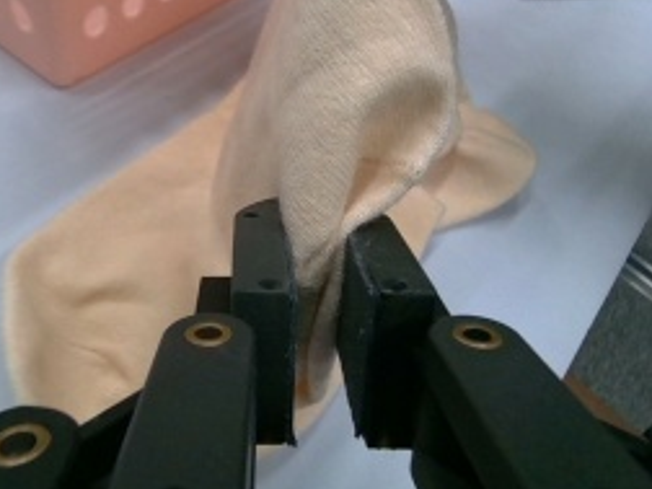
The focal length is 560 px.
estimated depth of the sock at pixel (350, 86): 0.09 metres
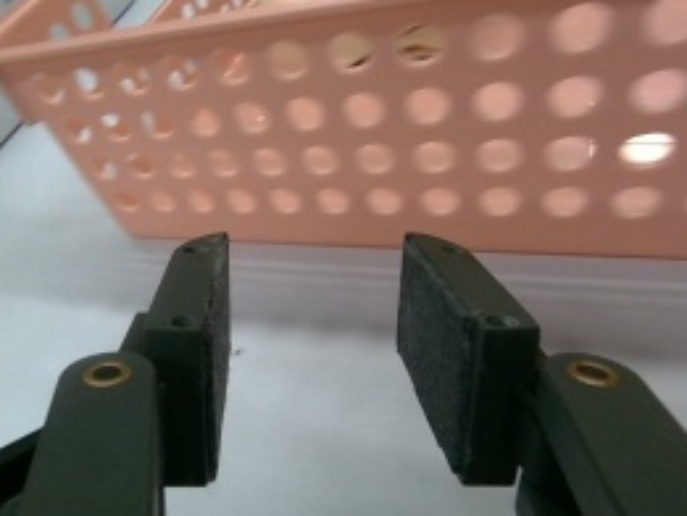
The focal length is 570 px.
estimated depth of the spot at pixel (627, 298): 0.15 metres
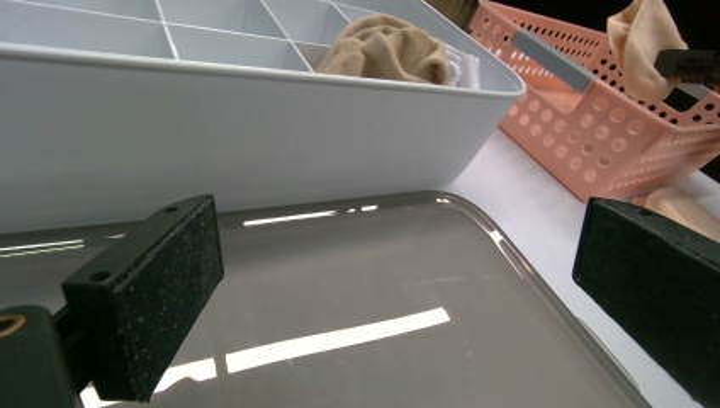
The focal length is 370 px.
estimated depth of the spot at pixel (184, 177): 0.14 metres
